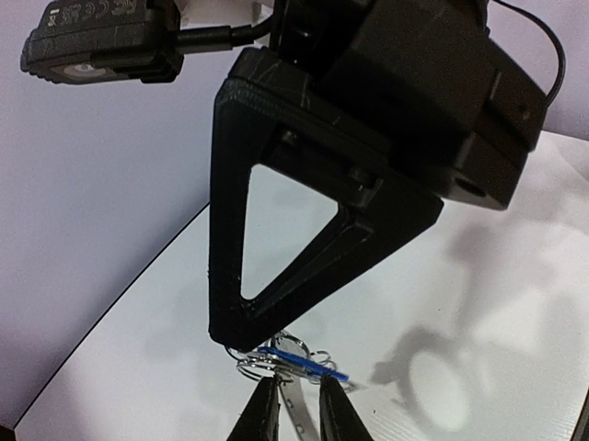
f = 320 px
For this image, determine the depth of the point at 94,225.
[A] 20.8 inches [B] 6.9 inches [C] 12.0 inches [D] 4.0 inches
A
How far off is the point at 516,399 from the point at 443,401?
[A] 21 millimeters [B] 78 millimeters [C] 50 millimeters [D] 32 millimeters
B
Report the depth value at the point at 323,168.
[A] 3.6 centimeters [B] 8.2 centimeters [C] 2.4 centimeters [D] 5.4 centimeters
B
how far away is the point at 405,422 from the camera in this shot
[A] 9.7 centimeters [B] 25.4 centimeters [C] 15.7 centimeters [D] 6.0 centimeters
B
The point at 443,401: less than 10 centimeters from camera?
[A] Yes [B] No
B
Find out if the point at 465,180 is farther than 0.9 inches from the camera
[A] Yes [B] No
A
